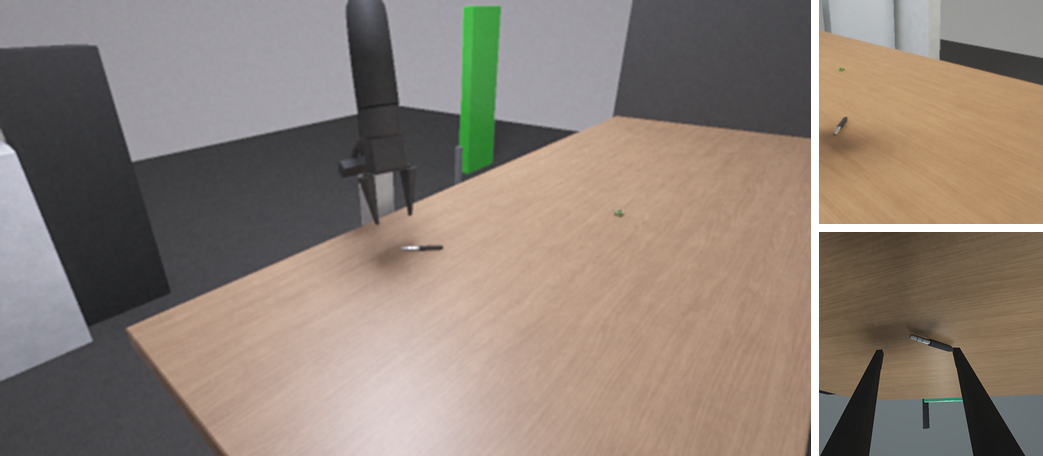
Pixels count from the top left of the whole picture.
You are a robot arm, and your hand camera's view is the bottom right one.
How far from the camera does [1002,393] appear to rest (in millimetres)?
571

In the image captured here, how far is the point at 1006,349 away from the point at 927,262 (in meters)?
0.19

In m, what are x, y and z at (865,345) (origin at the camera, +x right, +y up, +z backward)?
(-0.097, -0.002, -0.204)

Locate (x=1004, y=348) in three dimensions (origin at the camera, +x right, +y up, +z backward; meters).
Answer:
(0.113, -0.007, -0.235)

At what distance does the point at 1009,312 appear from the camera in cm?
15.8

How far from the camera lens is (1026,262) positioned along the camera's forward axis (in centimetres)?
11.1

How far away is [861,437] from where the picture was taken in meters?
0.07

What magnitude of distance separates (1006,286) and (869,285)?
0.12 m

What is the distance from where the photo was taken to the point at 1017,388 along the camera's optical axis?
0.51 m

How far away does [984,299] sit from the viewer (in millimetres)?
140

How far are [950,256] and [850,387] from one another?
18.36 inches

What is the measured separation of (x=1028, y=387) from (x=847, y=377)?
0.55m

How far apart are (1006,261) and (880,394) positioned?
0.56 meters

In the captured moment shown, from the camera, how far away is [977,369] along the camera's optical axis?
315 mm

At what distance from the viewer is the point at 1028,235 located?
0.311 ft

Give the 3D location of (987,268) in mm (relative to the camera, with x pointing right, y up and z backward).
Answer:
(42, 56, -112)

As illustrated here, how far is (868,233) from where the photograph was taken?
0.276ft
